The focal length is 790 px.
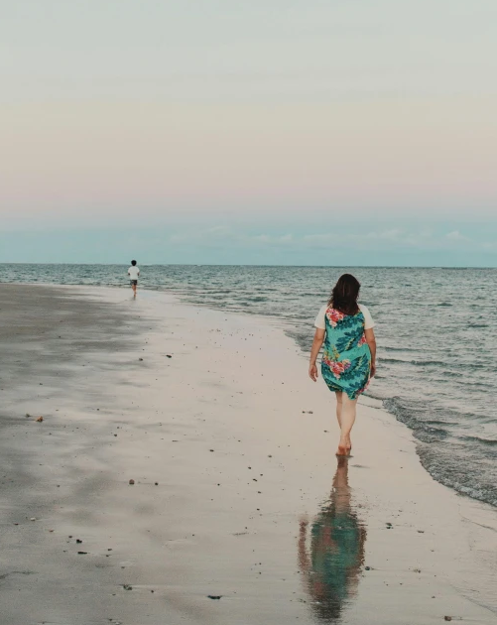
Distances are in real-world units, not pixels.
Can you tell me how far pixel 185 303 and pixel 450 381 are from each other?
27.4 meters

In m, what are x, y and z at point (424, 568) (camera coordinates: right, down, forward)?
(1.24, 1.81, 5.56)

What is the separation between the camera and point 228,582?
509 cm

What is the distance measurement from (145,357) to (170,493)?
9.78m

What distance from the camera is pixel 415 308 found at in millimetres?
49037

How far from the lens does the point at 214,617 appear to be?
454 centimetres

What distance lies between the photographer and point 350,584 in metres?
5.16

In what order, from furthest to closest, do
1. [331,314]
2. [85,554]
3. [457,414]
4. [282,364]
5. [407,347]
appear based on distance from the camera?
[407,347], [282,364], [457,414], [331,314], [85,554]

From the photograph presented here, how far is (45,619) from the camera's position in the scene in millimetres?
4378

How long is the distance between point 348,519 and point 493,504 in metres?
1.83

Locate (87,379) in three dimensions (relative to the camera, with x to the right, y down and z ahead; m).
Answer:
(-2.72, 1.13, 13.33)

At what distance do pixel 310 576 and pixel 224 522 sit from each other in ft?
4.19

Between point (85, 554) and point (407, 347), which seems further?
point (407, 347)

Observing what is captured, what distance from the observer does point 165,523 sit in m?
6.25

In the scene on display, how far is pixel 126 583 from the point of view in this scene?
4.96 metres

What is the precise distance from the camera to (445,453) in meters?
9.94

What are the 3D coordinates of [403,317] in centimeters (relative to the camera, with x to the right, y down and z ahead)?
(764, 27, 3891)

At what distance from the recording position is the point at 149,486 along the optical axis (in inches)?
287

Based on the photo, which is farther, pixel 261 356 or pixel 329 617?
pixel 261 356

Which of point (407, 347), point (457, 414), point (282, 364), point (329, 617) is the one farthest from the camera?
point (407, 347)

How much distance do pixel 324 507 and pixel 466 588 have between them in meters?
1.90

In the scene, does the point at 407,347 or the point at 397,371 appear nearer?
the point at 397,371

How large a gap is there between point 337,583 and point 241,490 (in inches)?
90.1
